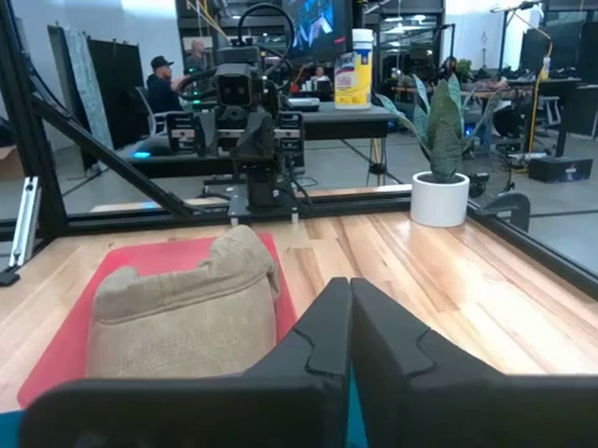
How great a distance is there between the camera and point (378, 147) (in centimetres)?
146.4

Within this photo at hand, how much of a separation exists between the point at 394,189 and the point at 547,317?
0.47 metres

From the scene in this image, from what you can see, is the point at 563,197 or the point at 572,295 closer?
the point at 572,295

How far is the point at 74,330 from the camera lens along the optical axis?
0.45 meters

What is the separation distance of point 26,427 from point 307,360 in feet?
0.12

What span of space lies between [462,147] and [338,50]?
0.51 m

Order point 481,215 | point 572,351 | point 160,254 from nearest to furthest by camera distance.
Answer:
point 572,351 → point 160,254 → point 481,215

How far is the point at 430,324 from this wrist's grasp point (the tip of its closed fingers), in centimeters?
34.9

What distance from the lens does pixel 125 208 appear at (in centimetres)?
81.6

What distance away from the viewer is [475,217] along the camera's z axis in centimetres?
69.8

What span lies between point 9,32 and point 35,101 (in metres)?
0.10

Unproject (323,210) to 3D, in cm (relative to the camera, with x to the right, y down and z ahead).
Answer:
(4.6, -2.4, 75.9)

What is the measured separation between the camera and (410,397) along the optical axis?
0.06 meters

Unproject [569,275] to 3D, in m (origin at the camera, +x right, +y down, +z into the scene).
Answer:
(0.336, 0.064, 0.485)

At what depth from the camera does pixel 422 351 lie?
0.215ft

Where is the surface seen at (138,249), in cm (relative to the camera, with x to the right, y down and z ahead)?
(-25.1, 4.0, 64.2)

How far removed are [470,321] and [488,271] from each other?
12.9 centimetres

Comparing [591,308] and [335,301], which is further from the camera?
[591,308]

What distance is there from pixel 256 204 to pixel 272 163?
83mm

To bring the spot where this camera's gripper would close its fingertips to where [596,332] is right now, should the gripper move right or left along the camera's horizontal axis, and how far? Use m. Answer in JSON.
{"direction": "right", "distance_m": 0.285}

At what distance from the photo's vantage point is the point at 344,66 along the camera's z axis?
1.14 m

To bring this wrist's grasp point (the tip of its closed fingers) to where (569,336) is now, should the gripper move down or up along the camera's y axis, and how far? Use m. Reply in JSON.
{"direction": "down", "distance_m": 0.093}

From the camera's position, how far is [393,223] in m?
0.71

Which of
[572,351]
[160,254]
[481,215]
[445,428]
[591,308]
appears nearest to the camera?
[445,428]

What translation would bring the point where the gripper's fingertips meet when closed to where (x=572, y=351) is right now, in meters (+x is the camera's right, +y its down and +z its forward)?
(0.244, 0.102, 0.260)

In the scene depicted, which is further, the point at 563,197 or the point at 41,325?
the point at 563,197

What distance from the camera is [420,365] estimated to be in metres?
0.06
